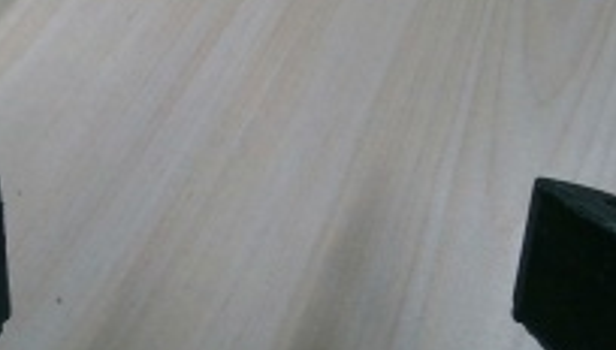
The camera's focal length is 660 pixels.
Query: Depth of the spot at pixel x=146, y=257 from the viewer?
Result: 0.135m
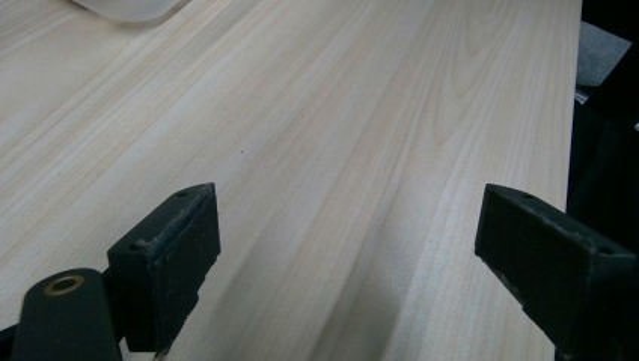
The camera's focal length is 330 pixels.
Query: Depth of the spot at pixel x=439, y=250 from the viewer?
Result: 0.139m
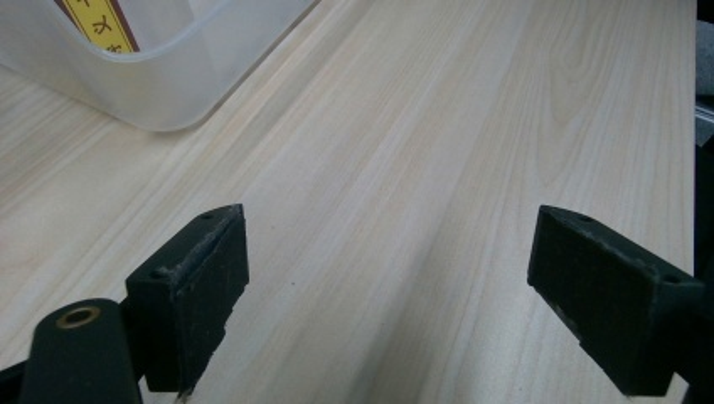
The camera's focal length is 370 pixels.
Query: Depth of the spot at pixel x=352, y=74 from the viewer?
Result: 0.202m
